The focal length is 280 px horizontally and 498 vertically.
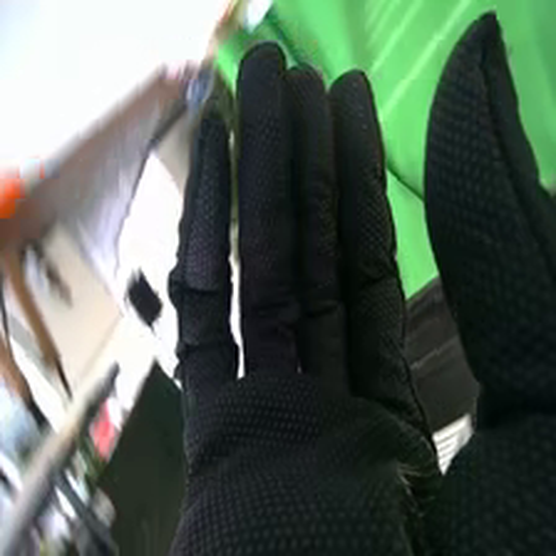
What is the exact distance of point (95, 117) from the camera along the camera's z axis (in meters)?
0.148

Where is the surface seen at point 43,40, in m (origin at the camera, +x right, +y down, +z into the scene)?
(-0.087, -0.048, 0.102)

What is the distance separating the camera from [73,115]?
13.3 centimetres

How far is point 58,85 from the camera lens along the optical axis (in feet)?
0.385

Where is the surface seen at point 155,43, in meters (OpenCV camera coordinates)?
(-0.074, -0.077, 0.163)

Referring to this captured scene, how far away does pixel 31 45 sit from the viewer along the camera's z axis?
3.88 inches

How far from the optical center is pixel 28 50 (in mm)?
99

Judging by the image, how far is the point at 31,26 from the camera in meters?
0.096

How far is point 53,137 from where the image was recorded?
0.422 ft

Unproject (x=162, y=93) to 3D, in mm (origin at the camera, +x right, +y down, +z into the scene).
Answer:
(-85, -74, 202)

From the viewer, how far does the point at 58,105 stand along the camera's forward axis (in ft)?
0.401

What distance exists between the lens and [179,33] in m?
0.183
